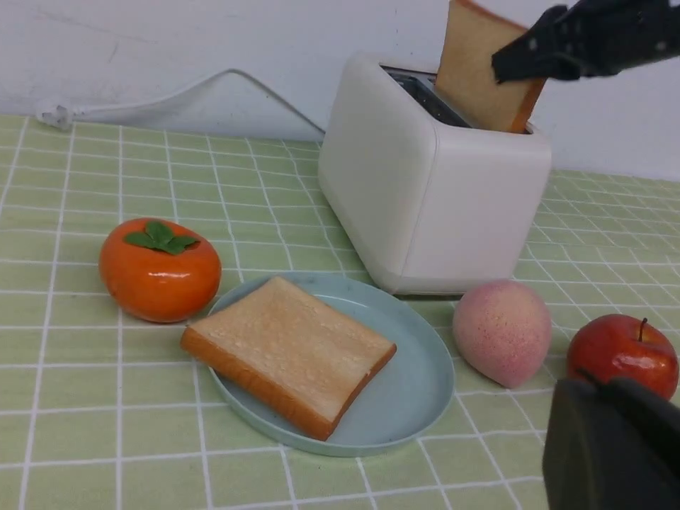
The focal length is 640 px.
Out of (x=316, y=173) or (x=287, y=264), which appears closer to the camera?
(x=287, y=264)

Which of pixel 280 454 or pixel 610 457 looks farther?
pixel 280 454

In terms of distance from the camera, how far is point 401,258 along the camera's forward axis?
0.52 m

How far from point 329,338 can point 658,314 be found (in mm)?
403

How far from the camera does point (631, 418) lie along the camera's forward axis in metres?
0.10

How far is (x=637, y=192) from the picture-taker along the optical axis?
1.00 metres

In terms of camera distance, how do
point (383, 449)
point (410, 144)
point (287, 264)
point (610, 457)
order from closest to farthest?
point (610, 457)
point (383, 449)
point (410, 144)
point (287, 264)

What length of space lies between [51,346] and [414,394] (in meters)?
0.25

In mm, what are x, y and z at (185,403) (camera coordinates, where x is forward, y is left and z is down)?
(409, 99, 95)

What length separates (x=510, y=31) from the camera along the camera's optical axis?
49.3 centimetres

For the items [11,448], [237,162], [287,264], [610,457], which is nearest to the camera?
[610,457]

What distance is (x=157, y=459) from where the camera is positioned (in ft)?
1.21

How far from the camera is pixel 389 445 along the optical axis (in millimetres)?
399

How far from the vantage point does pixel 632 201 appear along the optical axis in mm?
956

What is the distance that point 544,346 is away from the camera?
1.574 ft

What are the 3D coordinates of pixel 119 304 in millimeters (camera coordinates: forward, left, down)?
(456, 156, 35)

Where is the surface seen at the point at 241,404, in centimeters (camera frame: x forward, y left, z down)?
(39.9, 6.2, 9.3)

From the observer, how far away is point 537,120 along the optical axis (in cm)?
93.9

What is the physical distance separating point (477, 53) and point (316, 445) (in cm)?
34.0

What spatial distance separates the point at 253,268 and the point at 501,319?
216 mm

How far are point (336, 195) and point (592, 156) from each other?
550 millimetres

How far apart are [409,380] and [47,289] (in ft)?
0.90

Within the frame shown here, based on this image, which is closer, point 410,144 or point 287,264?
point 410,144
